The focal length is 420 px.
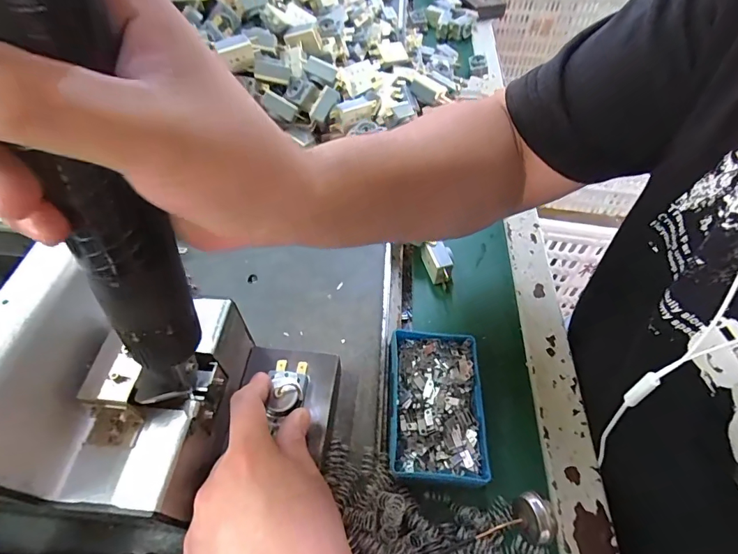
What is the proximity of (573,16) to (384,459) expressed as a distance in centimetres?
150.3

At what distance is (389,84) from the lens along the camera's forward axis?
52.4cm

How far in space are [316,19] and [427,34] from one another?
0.273 m

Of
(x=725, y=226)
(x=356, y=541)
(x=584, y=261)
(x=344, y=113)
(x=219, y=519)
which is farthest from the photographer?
(x=584, y=261)

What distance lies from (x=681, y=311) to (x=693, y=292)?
1.3 cm

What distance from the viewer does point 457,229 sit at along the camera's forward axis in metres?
0.296

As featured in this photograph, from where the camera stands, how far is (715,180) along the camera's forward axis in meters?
0.239

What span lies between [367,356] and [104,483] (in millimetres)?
188

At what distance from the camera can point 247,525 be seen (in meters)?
0.185

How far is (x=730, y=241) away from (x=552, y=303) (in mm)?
190

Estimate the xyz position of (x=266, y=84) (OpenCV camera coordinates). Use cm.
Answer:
(-11.2, -21.2, 46.6)

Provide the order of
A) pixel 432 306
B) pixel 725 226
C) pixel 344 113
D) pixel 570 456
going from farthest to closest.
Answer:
pixel 344 113 → pixel 432 306 → pixel 570 456 → pixel 725 226

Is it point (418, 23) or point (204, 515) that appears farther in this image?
point (418, 23)

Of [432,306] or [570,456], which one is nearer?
[570,456]

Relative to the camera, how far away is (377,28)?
0.600 metres

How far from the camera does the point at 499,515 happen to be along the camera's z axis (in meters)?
0.295

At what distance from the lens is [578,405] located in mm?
345

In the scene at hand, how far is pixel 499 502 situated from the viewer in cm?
30.0

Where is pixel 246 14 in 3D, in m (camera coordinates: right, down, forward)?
(-0.140, -0.301, 0.486)

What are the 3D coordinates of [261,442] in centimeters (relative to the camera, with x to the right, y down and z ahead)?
(-5.4, 8.3, 21.3)

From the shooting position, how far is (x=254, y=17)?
49.6 centimetres

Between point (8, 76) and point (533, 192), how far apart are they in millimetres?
296

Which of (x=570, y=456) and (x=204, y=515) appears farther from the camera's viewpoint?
(x=570, y=456)
